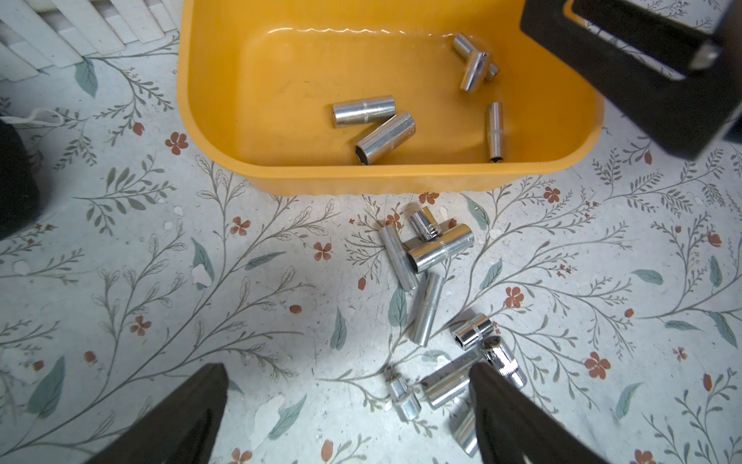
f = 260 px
L/R offset to the yellow box near (276, 58) (cm; use signs: + is left) ... 6.3
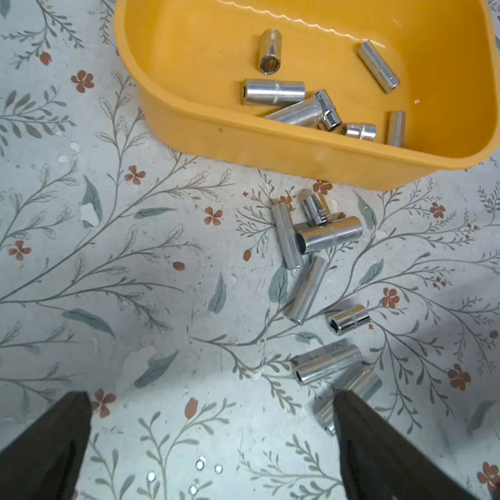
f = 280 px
L/R offset to the metal socket near (374, 61) (cm; positive means left) ... -13.4
